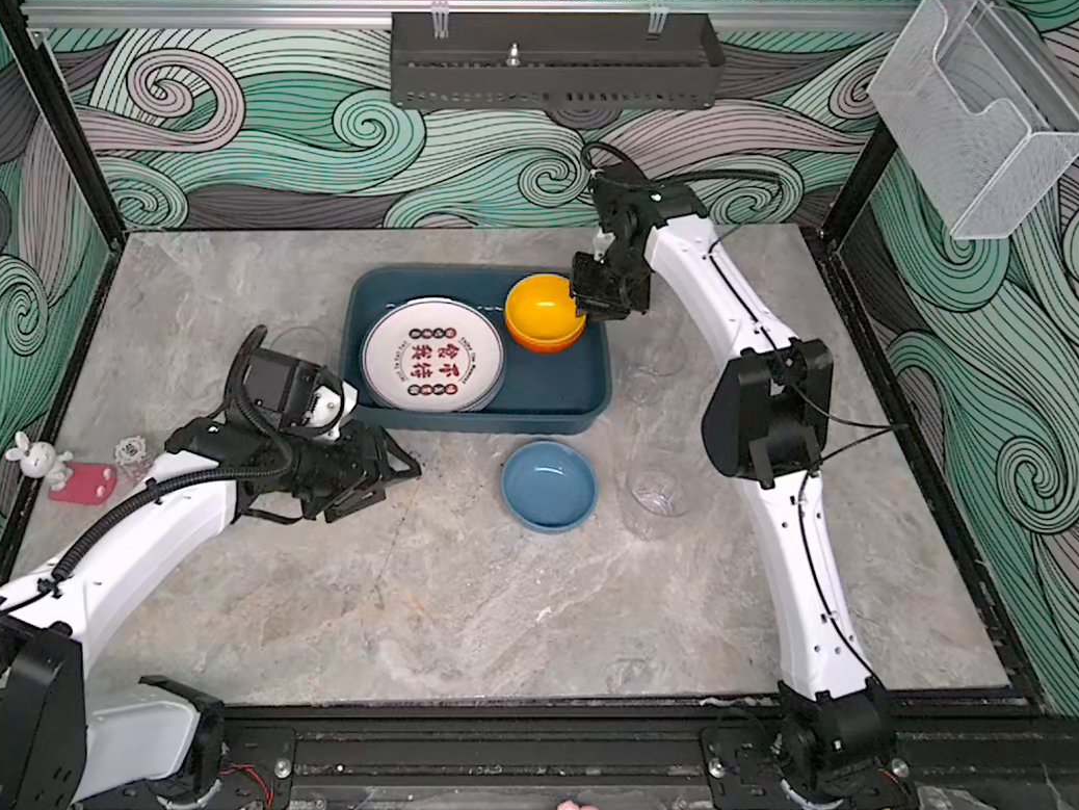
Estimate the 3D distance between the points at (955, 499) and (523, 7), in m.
0.861
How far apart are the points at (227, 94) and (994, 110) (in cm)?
95.6
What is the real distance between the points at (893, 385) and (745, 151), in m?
0.413
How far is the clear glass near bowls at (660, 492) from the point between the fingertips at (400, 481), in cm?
33.4
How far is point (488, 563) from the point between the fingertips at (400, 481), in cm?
16.4
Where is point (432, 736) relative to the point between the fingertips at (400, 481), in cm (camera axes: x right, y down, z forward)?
3.6, 25.0, -4.8
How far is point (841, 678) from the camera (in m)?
0.659
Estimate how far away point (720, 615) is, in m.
0.851
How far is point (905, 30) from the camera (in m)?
0.952
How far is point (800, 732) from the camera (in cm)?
66.3
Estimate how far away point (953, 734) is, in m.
0.780
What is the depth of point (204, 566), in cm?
88.9
